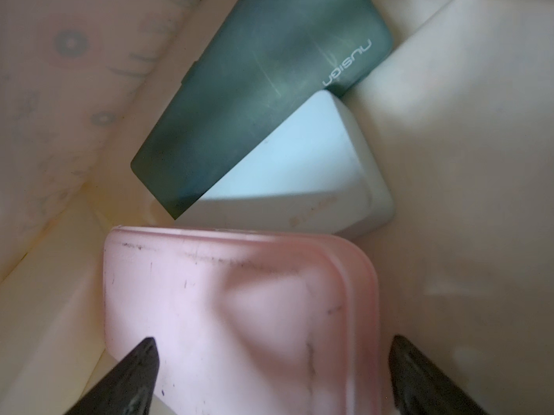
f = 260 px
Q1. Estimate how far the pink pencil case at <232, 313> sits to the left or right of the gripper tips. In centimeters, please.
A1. 1.4 centimeters left.

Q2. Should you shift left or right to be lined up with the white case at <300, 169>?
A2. Right.

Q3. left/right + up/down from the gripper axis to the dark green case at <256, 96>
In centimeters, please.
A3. 0.8 centimeters left, 7.4 centimeters up.

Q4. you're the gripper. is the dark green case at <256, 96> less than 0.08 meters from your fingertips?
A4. No.

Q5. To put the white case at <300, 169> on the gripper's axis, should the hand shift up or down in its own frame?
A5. Up.

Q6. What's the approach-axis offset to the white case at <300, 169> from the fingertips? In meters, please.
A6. 0.054 meters.

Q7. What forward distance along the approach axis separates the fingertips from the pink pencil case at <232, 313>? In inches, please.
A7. 0.3 inches.

